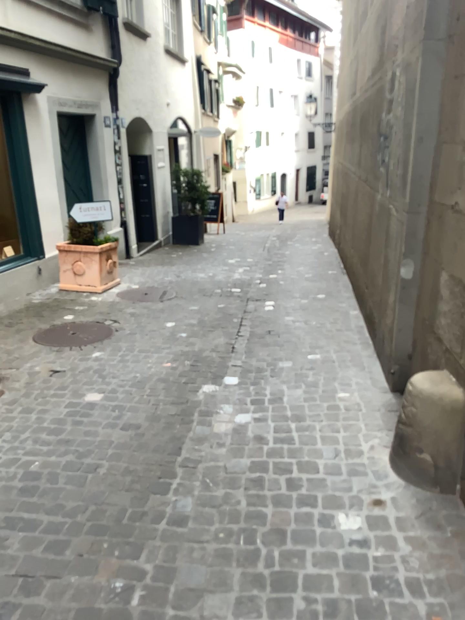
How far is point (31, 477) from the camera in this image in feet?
7.97

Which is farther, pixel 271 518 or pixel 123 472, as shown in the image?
pixel 123 472

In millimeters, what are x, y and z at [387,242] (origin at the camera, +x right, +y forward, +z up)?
(1081, 3512, 423)

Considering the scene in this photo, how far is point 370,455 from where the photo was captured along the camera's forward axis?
2555 mm

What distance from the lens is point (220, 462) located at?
2.56m

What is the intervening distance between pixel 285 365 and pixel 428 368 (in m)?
1.15

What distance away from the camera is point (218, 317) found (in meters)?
4.91

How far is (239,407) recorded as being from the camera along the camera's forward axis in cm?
314

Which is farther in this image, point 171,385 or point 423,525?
point 171,385

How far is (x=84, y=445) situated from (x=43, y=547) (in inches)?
29.4

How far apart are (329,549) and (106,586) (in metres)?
0.84

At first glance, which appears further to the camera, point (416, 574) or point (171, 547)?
point (171, 547)

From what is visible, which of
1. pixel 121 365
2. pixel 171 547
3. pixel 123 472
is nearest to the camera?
pixel 171 547

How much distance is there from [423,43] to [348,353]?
2.13m

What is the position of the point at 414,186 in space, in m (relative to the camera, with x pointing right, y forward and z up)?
(1.09, 3.02, 0.69)

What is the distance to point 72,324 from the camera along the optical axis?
15.5 ft

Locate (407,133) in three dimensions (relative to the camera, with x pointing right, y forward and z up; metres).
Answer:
(1.10, 3.17, 1.06)

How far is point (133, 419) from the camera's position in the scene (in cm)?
299

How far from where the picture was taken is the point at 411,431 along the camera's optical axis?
235cm

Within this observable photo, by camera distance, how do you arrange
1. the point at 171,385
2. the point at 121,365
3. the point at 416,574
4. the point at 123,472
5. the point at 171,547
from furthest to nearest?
the point at 121,365 > the point at 171,385 > the point at 123,472 > the point at 171,547 > the point at 416,574

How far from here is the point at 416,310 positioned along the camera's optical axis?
300cm

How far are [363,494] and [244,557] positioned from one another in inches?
25.5

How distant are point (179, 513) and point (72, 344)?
7.86 feet
